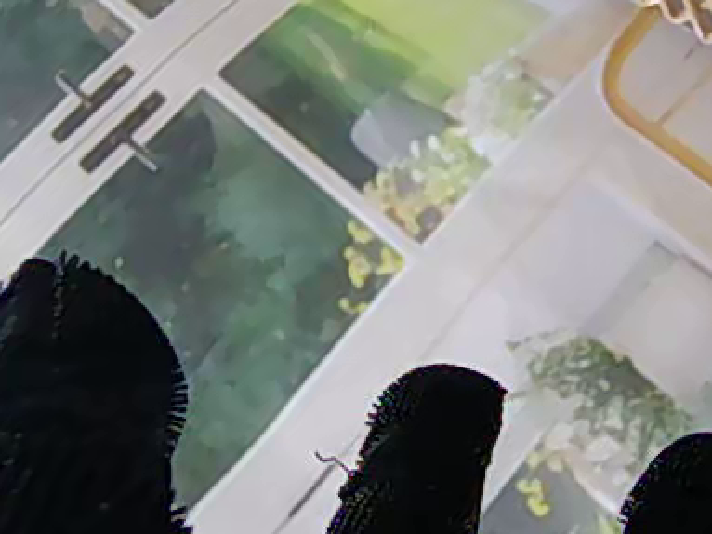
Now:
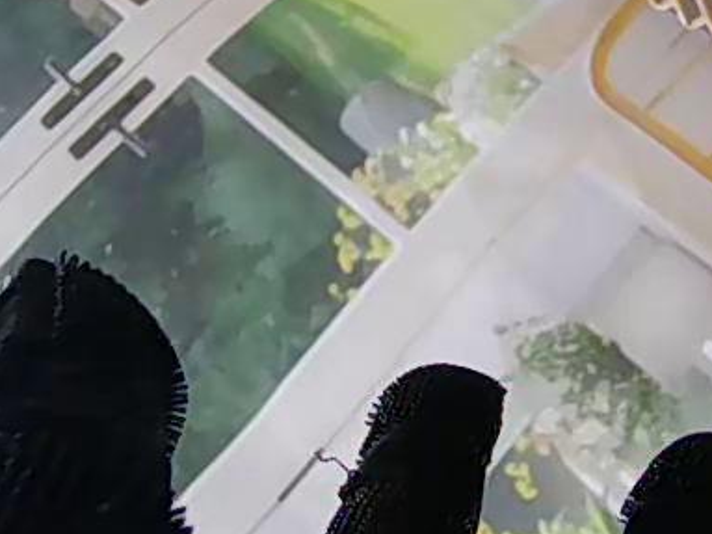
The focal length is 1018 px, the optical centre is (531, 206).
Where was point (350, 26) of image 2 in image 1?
[361, 40]
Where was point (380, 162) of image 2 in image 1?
[391, 176]
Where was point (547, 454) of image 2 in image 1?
[559, 471]
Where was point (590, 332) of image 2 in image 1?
[603, 347]
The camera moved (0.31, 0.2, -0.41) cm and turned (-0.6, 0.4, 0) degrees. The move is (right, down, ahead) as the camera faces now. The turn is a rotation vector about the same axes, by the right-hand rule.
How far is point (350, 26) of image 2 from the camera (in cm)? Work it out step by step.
Same point in image 1: (361, 40)
Lens distortion: small
Without the rotation = (361, 40) rotated by (0.6, -0.4, 0) degrees = (353, 29)
Parallax in x = 353 - 350 = 3 px, too small to triangulate
Depth by eye ~ 70.4 cm
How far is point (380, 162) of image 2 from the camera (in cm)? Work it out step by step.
Same point in image 1: (391, 176)
Lens distortion: small
Without the rotation = (391, 176) rotated by (0.6, -0.4, 0) degrees = (384, 165)
Parallax in x = 384 - 380 = 4 px, too small to triangulate
Depth by eye ~ 65.7 cm
